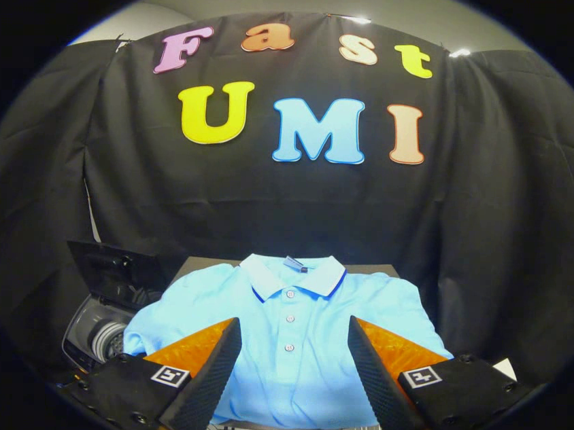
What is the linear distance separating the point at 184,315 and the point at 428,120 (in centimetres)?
109.6

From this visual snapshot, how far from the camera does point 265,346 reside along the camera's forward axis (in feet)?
0.633

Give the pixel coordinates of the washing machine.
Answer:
[94, 334]

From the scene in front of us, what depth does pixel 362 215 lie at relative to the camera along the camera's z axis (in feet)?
2.947

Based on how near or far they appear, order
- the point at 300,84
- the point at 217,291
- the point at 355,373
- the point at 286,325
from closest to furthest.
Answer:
1. the point at 355,373
2. the point at 286,325
3. the point at 217,291
4. the point at 300,84

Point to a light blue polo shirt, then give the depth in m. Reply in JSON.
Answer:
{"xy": [295, 334], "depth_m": 0.210}

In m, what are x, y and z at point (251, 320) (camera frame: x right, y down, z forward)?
(-0.043, 0.138, 0.226)

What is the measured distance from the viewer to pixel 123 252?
15.31 inches

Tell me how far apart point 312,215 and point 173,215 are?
60.4cm

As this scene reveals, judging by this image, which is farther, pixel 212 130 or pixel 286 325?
pixel 212 130

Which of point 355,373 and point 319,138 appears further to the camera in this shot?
point 319,138

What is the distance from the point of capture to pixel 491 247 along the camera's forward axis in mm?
583

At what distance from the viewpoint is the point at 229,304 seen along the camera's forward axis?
24.5cm

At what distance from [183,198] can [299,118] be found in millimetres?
600

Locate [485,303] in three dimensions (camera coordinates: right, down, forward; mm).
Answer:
(806, 390, 558)

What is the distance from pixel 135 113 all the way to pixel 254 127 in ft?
1.857

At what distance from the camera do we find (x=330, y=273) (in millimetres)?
297

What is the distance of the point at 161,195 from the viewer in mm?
859

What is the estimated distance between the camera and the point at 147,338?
157 mm

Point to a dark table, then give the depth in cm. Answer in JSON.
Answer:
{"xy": [200, 262], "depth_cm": 37.9}
